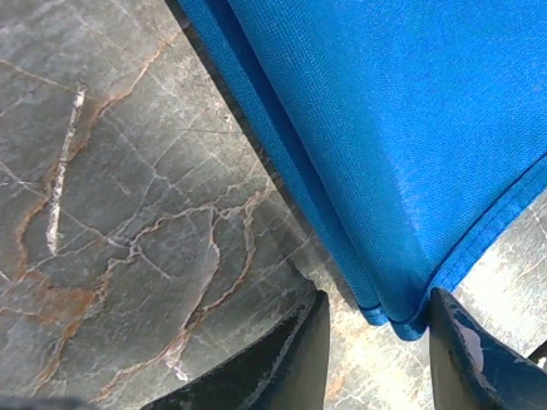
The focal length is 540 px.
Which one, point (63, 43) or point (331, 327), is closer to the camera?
point (63, 43)

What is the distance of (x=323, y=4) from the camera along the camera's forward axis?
11.9 centimetres

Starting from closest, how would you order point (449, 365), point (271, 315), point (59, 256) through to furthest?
point (449, 365) < point (59, 256) < point (271, 315)

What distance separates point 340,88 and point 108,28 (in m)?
0.048

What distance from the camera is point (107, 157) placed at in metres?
0.117

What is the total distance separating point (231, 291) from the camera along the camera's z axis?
13.9 cm

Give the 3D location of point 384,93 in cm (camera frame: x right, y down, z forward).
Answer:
(2.8, -2.8, 13.6)

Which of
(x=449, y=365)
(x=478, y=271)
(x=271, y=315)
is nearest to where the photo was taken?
(x=449, y=365)

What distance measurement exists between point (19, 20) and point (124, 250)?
0.155 ft

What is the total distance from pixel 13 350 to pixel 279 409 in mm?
68

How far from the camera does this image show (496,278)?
7.16 inches

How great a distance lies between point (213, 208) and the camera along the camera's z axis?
13.0 cm

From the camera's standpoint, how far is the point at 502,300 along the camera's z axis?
0.614 ft

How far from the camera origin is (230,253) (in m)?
0.135

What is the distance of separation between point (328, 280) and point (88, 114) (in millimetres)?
73

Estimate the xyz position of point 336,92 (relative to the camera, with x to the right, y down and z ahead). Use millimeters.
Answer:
(15, -26, 126)

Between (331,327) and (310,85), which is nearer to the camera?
(310,85)

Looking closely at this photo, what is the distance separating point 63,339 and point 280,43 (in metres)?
0.078

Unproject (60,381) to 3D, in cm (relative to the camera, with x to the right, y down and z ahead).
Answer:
(-4.6, 3.9, 12.8)

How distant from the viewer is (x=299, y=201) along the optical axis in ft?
0.450

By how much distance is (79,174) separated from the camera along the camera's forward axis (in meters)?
0.117

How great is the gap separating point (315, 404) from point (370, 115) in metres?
0.069

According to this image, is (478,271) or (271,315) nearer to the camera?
(271,315)
